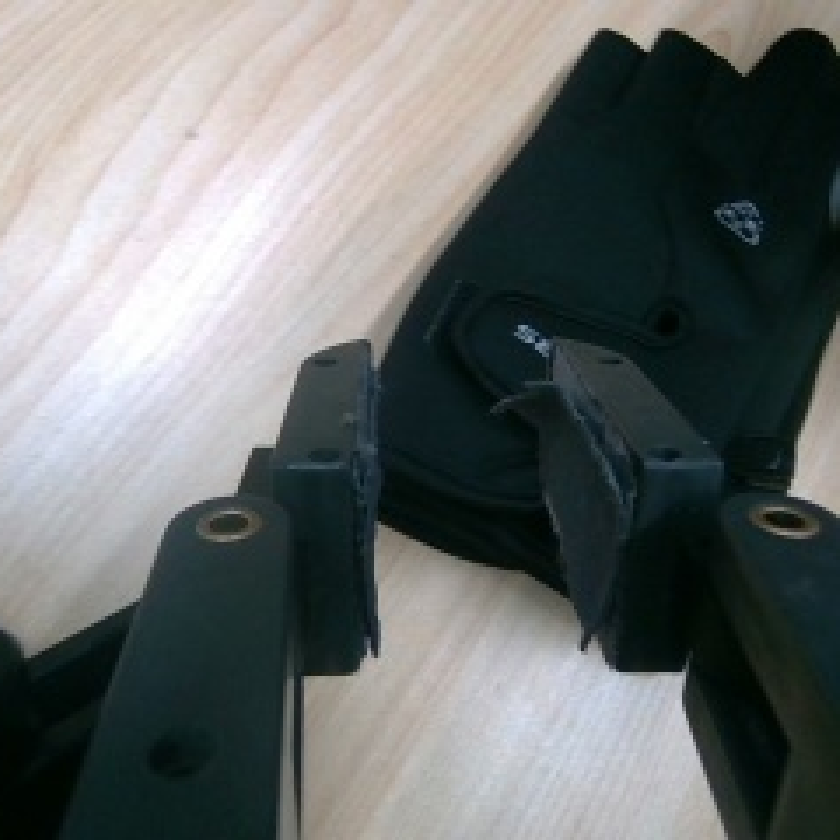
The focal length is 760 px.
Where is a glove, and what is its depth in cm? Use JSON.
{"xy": [649, 246], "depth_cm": 22.2}
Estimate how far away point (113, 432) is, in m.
0.19
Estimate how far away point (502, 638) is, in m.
0.19
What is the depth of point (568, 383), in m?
0.11
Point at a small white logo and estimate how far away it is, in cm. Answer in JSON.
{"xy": [736, 215], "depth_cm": 22.6}
